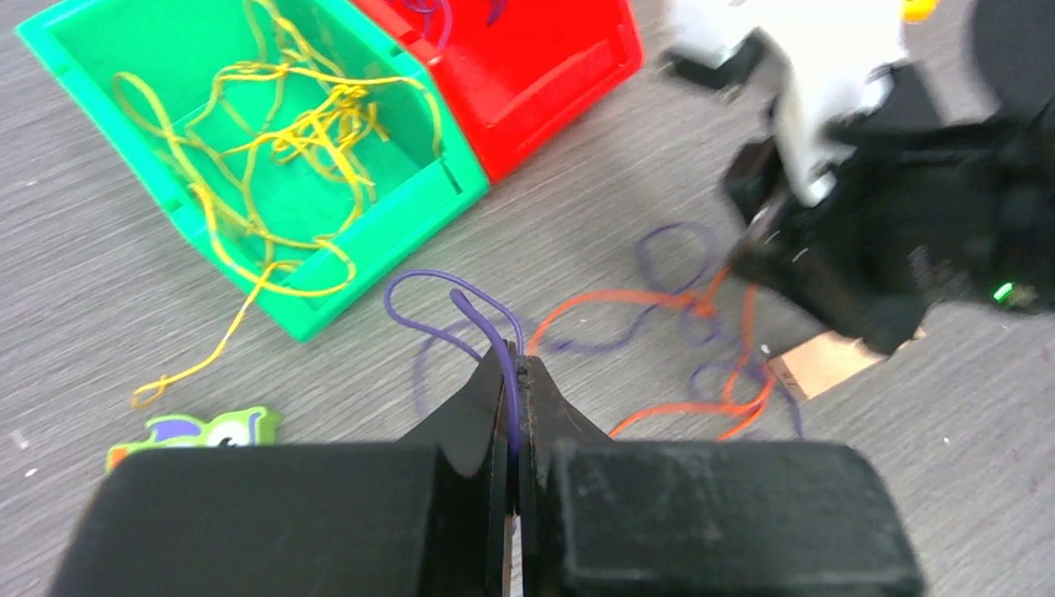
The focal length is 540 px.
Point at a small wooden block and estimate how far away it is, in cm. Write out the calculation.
Pixel: (829, 357)
Edges: (813, 338), (837, 385)
Apparent size = sqrt((837 - 813)**2 + (385 - 338)**2) = 53 px
Physical size ~ 2.5 cm
Depth = focal length * physical size / apparent size = 540 * 2.5 / 53 = 25.5 cm
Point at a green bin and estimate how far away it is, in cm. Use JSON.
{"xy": [166, 40], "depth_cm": 27.3}
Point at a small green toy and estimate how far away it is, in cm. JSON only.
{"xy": [243, 428], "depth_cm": 24.0}
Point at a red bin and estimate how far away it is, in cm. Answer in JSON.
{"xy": [525, 61], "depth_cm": 33.6}
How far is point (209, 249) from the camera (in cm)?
20.8
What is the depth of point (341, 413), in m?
0.262
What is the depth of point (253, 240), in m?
0.285
